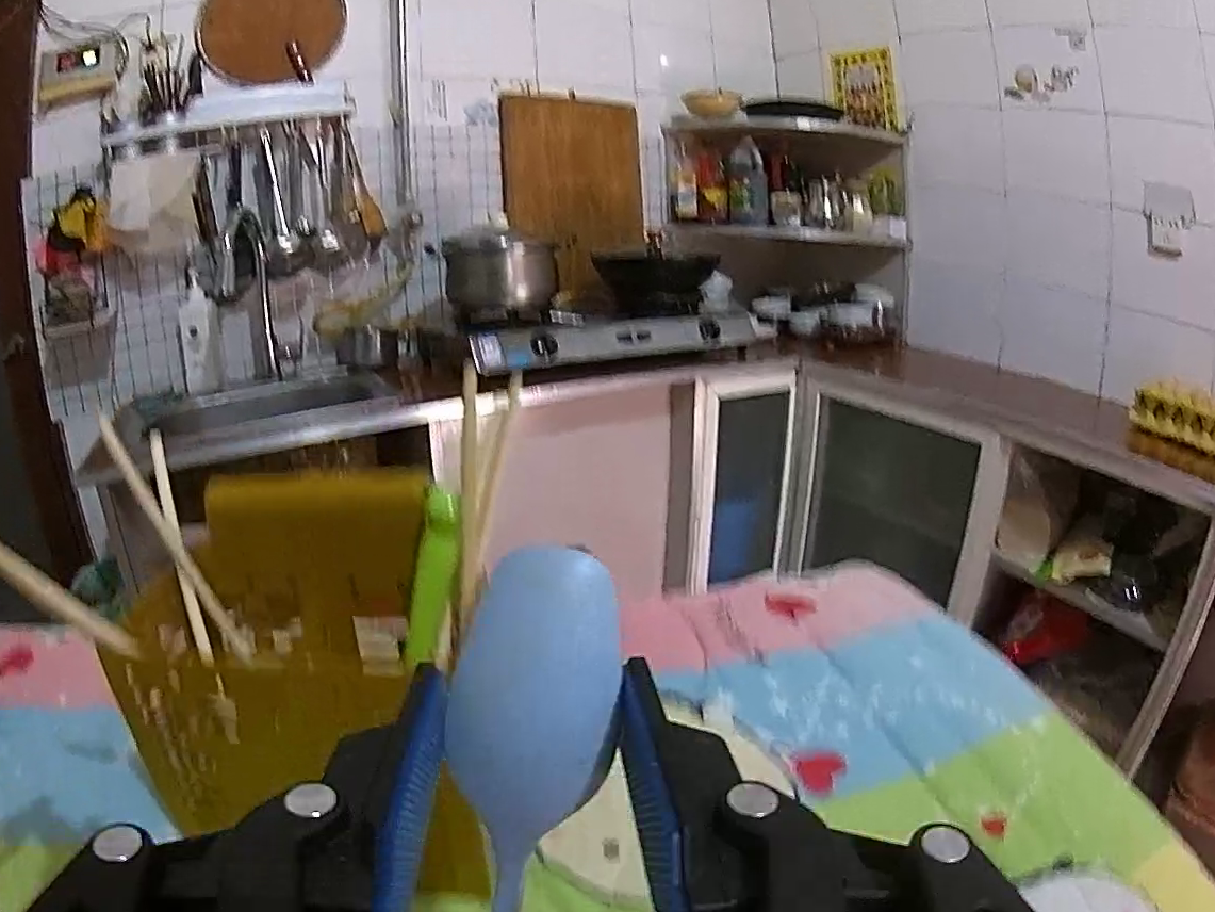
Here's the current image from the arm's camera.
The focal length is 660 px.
### Say how far the steel pot @ [498, 270] is from the cutting board @ [569, 155]. (Unit: cm) Tell me briefly.
Close to 61.8 cm.

### how far away is the pale blue spoon @ [534, 688] from the pastel cartoon cloth @ [835, 683]
(Unit: cm) Tell me briefly.
Close to 31.6 cm.

### Judging by the image, how wide do you think the steel pot @ [498, 270] is in cm? Tell me briefly.
Just about 22.6 cm.

### The pale blue spoon or the steel pot @ [498, 270], farther from camera? Tell me briefly.
The steel pot is more distant.

### Along the viewing direction, how far away is the cutting board in cm? Tell me briefly.
It's about 161.0 cm away.

